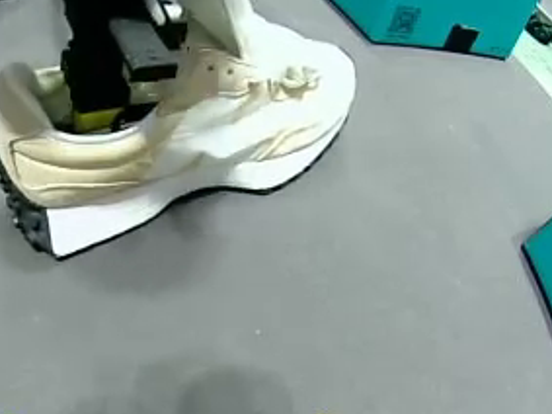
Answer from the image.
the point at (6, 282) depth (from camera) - 8.8 in
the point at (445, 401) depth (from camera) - 9.8 in
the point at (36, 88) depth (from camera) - 7.7 in
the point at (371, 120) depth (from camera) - 15.3 in
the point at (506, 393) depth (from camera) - 10.4 in
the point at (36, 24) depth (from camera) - 15.5 in
